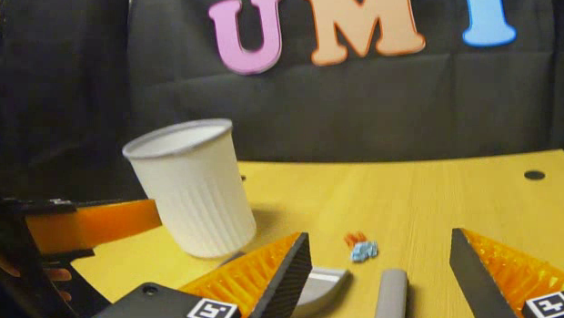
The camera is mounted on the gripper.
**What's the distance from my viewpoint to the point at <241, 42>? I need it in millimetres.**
907 millimetres.

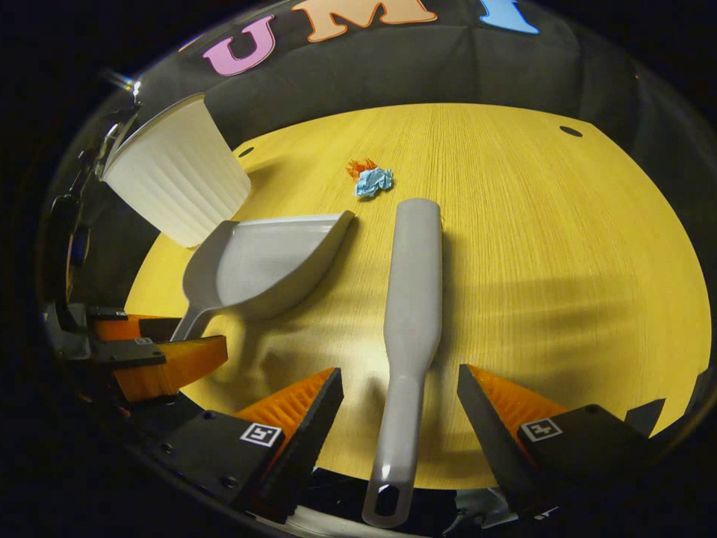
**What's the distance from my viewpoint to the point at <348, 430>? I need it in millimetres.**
145 millimetres.

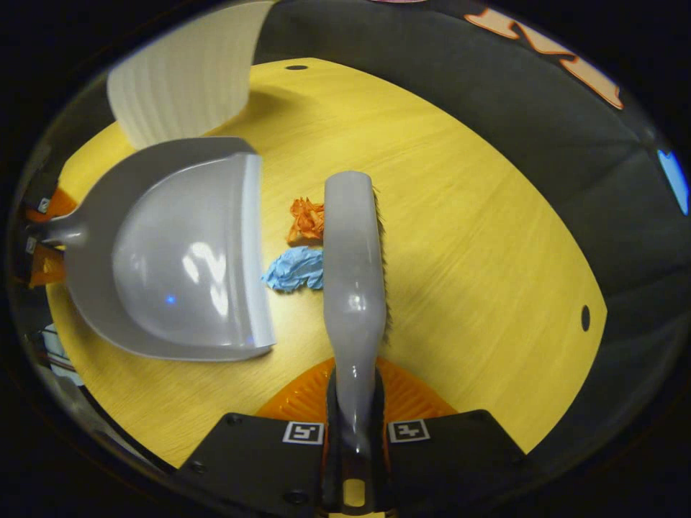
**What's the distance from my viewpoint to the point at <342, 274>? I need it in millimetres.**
115 millimetres.

